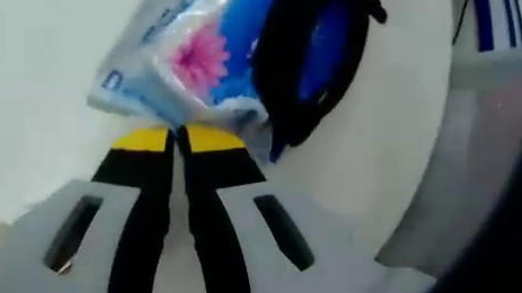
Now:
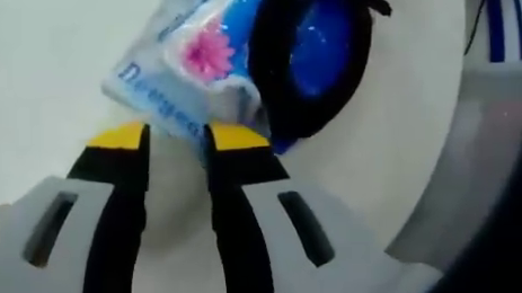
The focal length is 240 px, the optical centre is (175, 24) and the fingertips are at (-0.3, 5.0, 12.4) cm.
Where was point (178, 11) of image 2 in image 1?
[167, 6]
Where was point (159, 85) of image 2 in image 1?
[146, 91]
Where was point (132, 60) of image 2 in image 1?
[114, 66]
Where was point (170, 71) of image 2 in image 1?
[157, 78]
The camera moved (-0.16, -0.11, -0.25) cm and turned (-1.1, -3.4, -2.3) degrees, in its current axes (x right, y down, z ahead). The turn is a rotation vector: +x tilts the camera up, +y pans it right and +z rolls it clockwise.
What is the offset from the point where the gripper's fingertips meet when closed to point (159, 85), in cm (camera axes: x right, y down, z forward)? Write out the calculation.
Match in image 1: (146, 91)
Lens distortion: small
Corrected for the turn = (146, 91) rotated by (1.1, 3.4, 2.3) degrees = (158, 85)
Shift in x = 158 - 159 = -1 px, too small to triangulate
Estimated depth ≈ 13.4 cm
Right of the camera = (x - centre x) * depth / focal length = (159 - 175) * 13.4 / 240 = -0.9 cm
Down from the camera = (y - centre y) * depth / focal length = (85 - 24) * 13.4 / 240 = 3.4 cm
From the fingertips = (right, down, depth) - fingertips = (-0.9, 3.4, 13.4) - (-0.3, 5.0, 12.4) = (-0.6, -1.6, 1.0) cm
Would the fingertips close on that exact spot? maybe
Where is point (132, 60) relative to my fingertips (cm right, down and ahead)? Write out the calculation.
Match in image 1: (114, 66)
Lens distortion: small
Corrected for the turn = (114, 66) rotated by (1.1, 3.4, 2.3) degrees = (128, 59)
Shift in x = 128 - 132 = -4 px, too small to triangulate
Estimated depth ≈ 14.5 cm
Right of the camera = (x - centre x) * depth / focal length = (132 - 175) * 14.5 / 240 = -2.6 cm
Down from the camera = (y - centre y) * depth / focal length = (60 - 24) * 14.5 / 240 = 2.2 cm
From the fingertips = (right, down, depth) - fingertips = (-2.6, 2.2, 14.5) - (-0.3, 5.0, 12.4) = (-2.3, -2.8, 2.1) cm
Would the fingertips close on that exact spot? no
